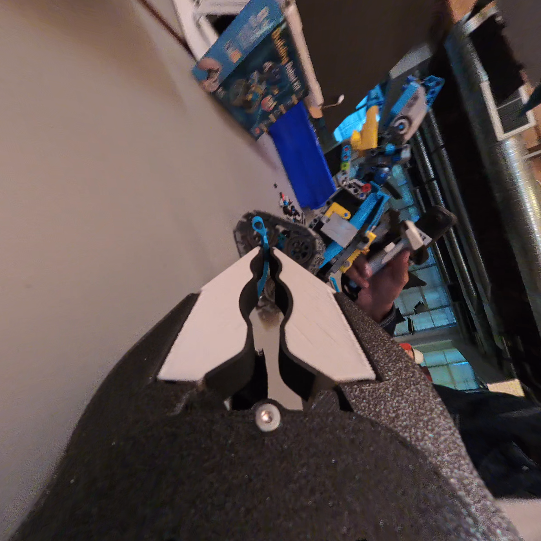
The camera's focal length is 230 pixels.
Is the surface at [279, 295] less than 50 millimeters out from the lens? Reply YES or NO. NO
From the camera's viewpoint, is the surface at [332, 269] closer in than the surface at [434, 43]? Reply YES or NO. YES
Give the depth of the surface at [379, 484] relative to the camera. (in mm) 42 millimeters
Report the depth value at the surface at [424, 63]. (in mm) 4176 millimeters
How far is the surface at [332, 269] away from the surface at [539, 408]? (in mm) 410 millimeters
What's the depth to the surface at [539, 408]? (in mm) 352 millimeters
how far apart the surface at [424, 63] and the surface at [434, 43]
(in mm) 318 millimeters
